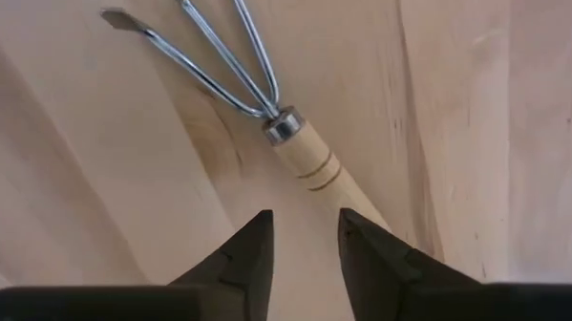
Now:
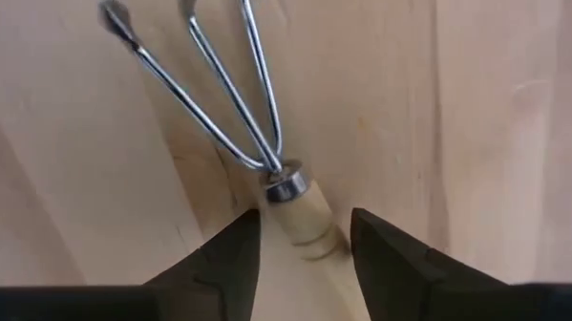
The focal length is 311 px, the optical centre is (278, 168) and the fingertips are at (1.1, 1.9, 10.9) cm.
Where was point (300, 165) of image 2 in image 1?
[293, 109]
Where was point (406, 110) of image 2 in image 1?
[378, 65]
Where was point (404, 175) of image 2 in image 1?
[382, 125]
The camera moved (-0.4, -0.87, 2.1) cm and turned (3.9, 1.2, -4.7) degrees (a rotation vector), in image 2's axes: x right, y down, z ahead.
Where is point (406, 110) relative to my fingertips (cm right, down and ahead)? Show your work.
Match in image 1: (378, 65)
Lens distortion: small
Without the rotation = (378, 65) rotated by (-3.9, -1.2, 4.7) degrees = (376, 97)
Parallax in x = 376 − 406 = -30 px
Pixels from centre = 376 − 278 = 98 px
Depth = (focal length × move right − pixels from centre × move ahead) / parallax = (311 × (-0.4) − 98 × 2.1) / (-30) = (-124.4 − 205.8) / (-30) = -330.2 / (-30) = 11.0 cm
Right of the camera = (x − centre x) × depth / focal length = (406 − 278) × 11.0 / 311 = 4.5 cm
Down from the camera = (y − centre y) × depth / focal length = (110 − 168) × 11.0 / 311 = -2.1 cm
From the fingertips = (right, down, depth) − fingertips = (4.5, -2.1, 11.0) − (1.1, 1.9, 10.9) = (3.4, -4.0, 0.1) cm
Between the fingers? no
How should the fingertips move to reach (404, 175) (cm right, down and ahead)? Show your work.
Match in image 1: (382, 125)
Lens distortion: small
Without the rotation = (382, 125) rotated by (-3.9, -1.2, 4.7) degrees = (376, 155)
Parallax in x = 376 − 404 = -28 px
Pixels from centre = 376 − 278 = 98 px
Depth = (focal length × move right − pixels from centre × move ahead) / parallax = (311 × (-0.4) − 98 × 2.1) / (-28) = (-124.4 − 205.8) / (-28) = -330.2 / (-28) = 11.8 cm
Right of the camera = (x − centre x) × depth / focal length = (404 − 278) × 11.8 / 311 = 4.8 cm
Down from the camera = (y − centre y) × depth / focal length = (175 − 168) × 11.8 / 311 = 0.3 cm
From the fingertips = (right, down, depth) − fingertips = (4.8, 0.3, 11.8) − (1.1, 1.9, 10.9) = (3.7, -1.6, 0.9) cm
Between the fingers? maybe
